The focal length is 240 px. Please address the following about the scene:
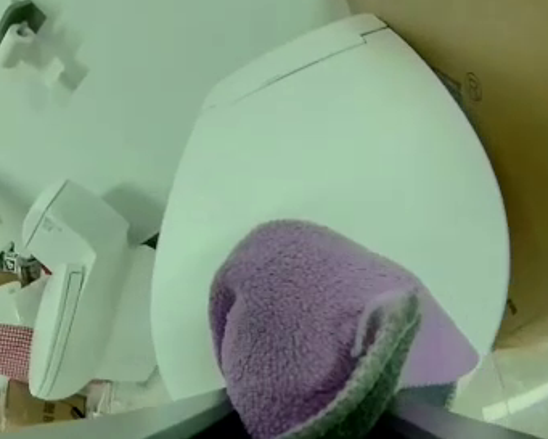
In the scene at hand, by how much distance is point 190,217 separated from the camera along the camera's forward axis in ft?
1.019

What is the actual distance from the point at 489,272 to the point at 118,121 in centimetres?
108.8

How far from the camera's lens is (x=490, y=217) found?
0.125 metres

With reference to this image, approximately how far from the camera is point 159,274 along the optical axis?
282 millimetres

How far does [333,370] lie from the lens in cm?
6.2

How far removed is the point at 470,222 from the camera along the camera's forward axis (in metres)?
0.131

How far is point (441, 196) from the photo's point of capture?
15.2 centimetres

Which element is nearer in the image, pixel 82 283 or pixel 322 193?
pixel 322 193

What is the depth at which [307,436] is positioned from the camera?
0.051m

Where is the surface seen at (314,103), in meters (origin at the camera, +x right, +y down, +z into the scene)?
(0.049, -0.151, 0.309)

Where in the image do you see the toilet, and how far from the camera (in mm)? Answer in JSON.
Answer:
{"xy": [335, 139], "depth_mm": 247}

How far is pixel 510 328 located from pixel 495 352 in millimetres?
143

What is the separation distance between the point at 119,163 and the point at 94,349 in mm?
732

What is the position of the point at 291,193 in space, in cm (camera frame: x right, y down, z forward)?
(1.7, -2.5, 23.4)

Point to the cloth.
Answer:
(304,317)

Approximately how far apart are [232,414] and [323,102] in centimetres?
32.7

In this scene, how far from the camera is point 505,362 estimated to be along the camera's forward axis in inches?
13.11

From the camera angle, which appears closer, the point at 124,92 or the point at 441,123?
the point at 441,123

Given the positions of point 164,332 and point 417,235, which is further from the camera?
point 164,332
